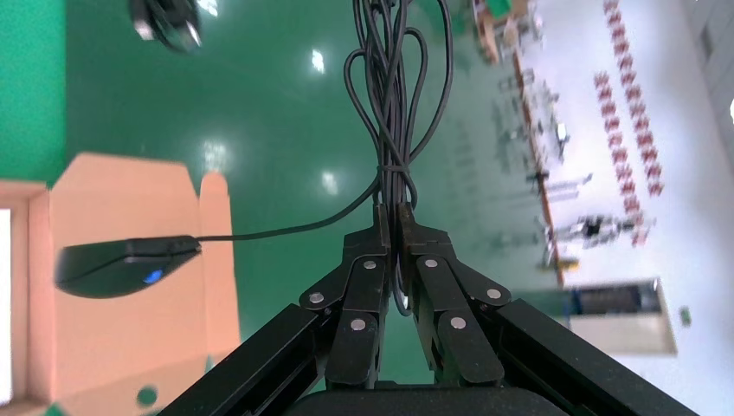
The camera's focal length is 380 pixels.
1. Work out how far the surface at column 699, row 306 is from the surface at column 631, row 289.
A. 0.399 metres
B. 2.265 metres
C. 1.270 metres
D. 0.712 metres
D
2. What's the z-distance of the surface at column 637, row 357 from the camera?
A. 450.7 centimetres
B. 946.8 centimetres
A
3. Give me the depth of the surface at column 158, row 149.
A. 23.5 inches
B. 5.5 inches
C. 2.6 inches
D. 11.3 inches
A
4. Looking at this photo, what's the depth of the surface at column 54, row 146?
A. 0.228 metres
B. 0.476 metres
B
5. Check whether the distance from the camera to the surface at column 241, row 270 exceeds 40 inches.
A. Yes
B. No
B
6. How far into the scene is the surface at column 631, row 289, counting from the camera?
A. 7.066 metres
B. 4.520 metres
B
